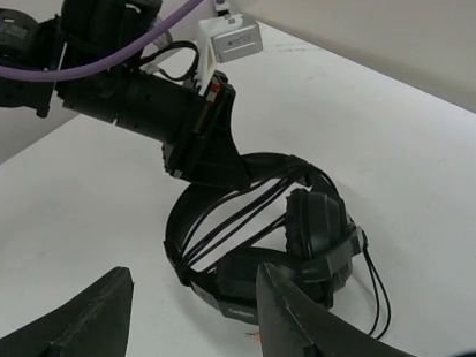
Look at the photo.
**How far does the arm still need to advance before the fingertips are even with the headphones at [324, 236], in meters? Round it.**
0.13 m

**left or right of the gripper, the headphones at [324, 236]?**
right

